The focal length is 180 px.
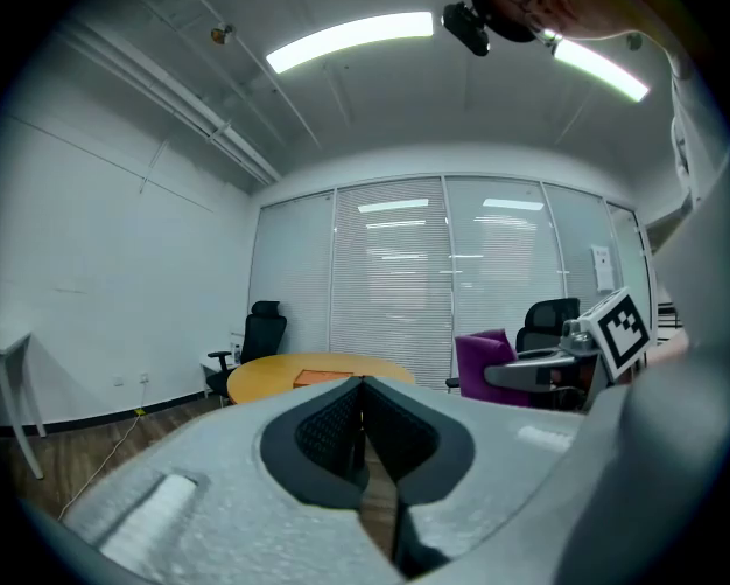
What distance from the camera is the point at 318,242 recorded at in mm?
1796

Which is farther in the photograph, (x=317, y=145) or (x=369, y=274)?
(x=317, y=145)

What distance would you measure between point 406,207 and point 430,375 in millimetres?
1560

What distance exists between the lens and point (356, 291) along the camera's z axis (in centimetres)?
162.5

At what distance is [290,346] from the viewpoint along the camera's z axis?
176.5cm

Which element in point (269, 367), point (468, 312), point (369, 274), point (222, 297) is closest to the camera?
point (269, 367)

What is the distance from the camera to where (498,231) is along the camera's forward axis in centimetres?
133.9

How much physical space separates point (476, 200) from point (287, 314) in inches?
88.89

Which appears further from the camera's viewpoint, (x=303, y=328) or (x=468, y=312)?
(x=303, y=328)

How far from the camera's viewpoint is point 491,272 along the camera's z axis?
4.348 feet

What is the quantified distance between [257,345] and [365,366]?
122.1 centimetres

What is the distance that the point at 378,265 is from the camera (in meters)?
1.595

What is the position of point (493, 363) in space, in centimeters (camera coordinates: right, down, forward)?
(15.0, 8.3, 17.1)

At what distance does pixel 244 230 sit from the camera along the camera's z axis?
6.768 feet

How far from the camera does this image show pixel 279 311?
184.1 cm

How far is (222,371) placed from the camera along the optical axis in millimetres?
1346

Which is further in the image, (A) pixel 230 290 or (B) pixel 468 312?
(A) pixel 230 290

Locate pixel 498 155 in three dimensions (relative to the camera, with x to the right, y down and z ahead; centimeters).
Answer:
(148.3, -151.2, 136.9)

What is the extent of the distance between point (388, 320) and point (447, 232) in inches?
37.43

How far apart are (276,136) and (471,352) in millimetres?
3093

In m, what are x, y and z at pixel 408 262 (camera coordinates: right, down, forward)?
(0.389, -0.271, 1.528)

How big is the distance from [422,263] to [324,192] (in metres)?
1.371

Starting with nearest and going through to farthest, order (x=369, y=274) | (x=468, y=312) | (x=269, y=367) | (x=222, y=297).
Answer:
(x=269, y=367) < (x=468, y=312) < (x=369, y=274) < (x=222, y=297)
